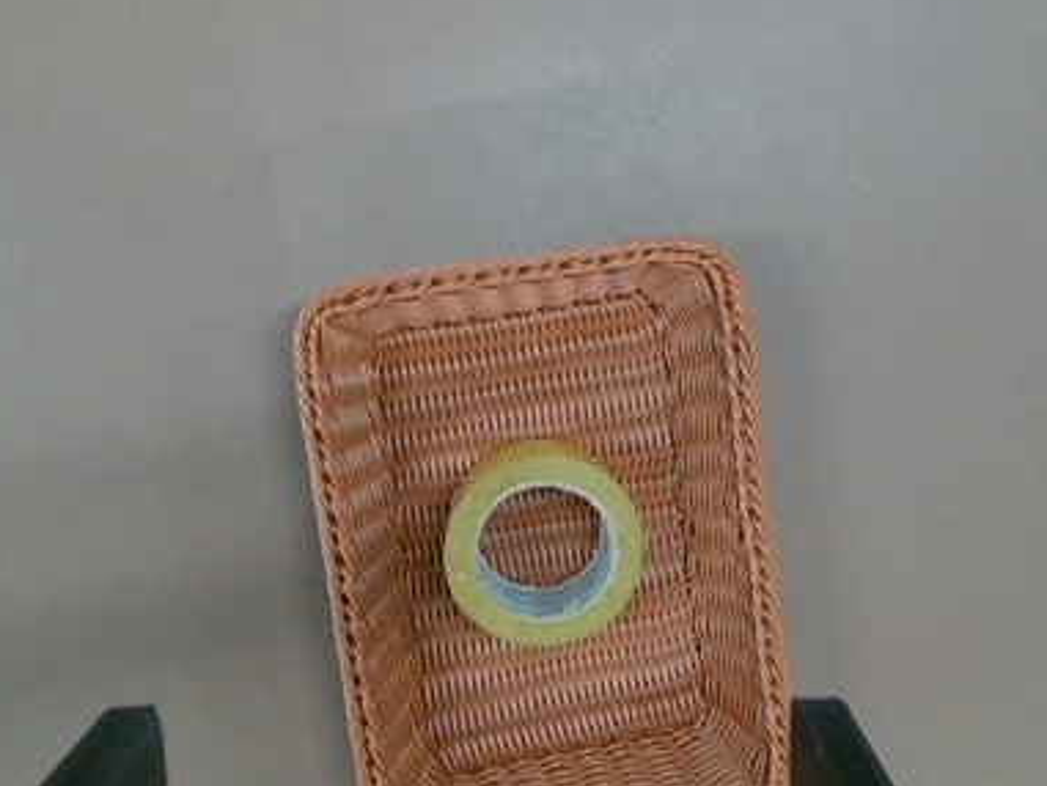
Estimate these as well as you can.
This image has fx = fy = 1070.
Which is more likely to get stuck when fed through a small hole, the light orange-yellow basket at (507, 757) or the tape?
the light orange-yellow basket
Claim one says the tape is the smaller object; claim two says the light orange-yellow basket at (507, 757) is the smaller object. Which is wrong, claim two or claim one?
claim two
